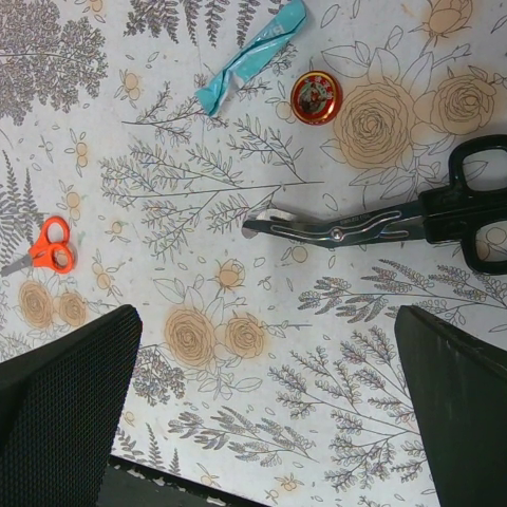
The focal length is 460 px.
The z-distance from the camera to the teal packet at pixel <251, 58> is 0.234 m.
The side of the gripper that the small round tin at pixel <317, 89> is on is the right.
Relative to the jaws, the side-to-side position of the teal packet at pixel <251, 58> is 0.009 m left.
To bring the tool in line with the black scissors at pixel <454, 208>, nudge it right.
The forward offset of the small round tin at pixel <317, 89> from the gripper's fingertips along the gripper's axis is 0.126 m.
